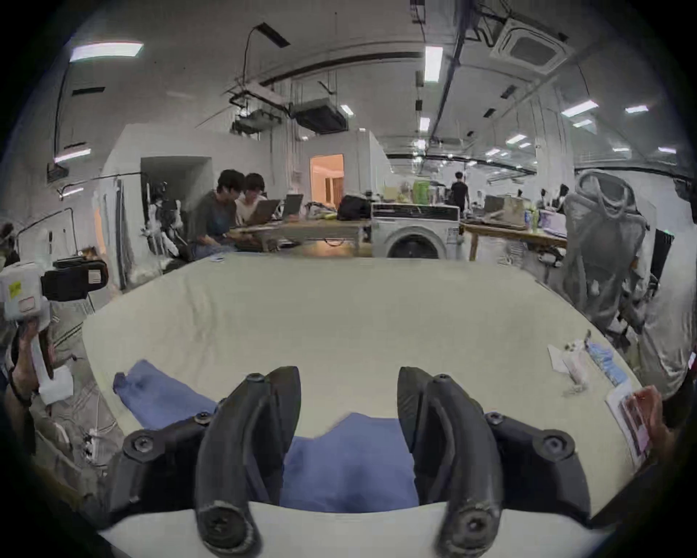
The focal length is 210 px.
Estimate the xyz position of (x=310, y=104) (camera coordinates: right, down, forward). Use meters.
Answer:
(-0.954, -4.370, 3.883)

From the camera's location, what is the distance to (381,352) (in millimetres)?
400

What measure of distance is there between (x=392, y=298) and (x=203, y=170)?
5.684m

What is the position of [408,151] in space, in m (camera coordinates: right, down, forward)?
(2.323, -4.971, 6.828)

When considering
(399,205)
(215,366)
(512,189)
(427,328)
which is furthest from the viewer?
(512,189)

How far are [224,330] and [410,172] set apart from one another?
8481 mm

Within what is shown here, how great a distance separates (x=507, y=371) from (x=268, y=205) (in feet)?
5.069

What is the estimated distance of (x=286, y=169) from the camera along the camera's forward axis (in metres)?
5.465

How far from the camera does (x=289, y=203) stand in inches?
62.10

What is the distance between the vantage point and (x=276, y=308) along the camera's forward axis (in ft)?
1.911

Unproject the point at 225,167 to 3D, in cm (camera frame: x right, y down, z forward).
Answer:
(-312.9, -284.2, 415.9)

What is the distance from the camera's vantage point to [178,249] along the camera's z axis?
2.300 meters

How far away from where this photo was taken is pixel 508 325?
433mm

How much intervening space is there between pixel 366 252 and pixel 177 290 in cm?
117.0

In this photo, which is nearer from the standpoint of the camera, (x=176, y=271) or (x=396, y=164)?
(x=176, y=271)

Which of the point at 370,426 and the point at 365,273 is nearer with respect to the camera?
the point at 370,426

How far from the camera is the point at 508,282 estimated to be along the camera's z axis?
0.701 meters

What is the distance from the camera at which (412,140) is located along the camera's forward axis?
21.680 feet

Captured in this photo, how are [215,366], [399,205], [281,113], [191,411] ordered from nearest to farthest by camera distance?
[191,411], [215,366], [399,205], [281,113]

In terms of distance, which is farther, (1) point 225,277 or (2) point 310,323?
(1) point 225,277

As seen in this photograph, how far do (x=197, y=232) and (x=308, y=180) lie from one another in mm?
5429

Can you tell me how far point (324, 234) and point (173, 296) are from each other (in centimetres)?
98.1

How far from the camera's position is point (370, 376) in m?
0.342
